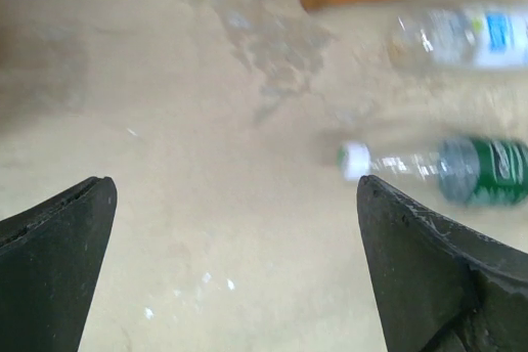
[request] how much do we shift the wrist sideways to center the fingers on the blue label @ (495, 19)
Give it in centimetres.
[reply] It comes to 22.1 cm right.
[request] How much farther forward along the gripper's pointing direction is the blue label @ (495, 19) than the fingertips (centimetres)?
[reply] 24.1 cm or so.
